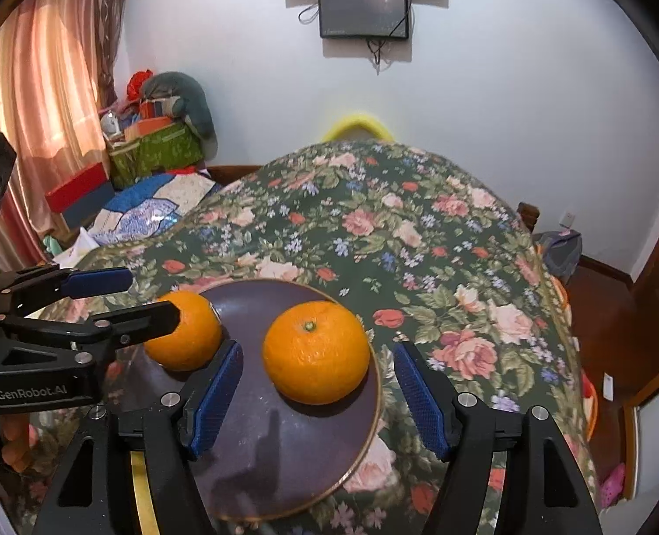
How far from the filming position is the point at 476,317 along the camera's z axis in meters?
0.239

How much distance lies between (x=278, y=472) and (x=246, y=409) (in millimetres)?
52

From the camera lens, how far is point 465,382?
7.00 inches

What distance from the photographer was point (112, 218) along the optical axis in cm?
69.9

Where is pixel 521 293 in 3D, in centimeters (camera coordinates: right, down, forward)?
(24.3, 2.9, 27.8)

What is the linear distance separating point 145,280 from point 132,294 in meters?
0.024

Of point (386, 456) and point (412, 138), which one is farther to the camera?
point (412, 138)

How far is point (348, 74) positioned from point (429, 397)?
1372mm

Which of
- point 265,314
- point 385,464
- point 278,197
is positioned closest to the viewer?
point 385,464

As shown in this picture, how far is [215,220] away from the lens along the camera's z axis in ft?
1.353

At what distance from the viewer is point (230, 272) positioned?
29.3 cm

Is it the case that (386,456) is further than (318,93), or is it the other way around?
(318,93)

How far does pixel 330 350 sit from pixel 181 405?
0.093 m

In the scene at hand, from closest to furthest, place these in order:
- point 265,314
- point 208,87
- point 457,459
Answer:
point 457,459, point 265,314, point 208,87

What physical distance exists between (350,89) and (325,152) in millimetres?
868

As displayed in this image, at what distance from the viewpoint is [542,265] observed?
1.108 ft

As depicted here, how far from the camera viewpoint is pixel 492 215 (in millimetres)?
394

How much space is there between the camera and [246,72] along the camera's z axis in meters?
1.141

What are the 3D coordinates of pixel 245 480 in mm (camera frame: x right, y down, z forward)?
(-51, 132, 123)

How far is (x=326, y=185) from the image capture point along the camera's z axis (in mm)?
416

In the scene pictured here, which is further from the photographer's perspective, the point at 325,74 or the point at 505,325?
the point at 325,74

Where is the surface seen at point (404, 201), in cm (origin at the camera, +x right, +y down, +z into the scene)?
(11.5, -10.2, 39.6)

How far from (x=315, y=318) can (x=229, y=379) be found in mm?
79
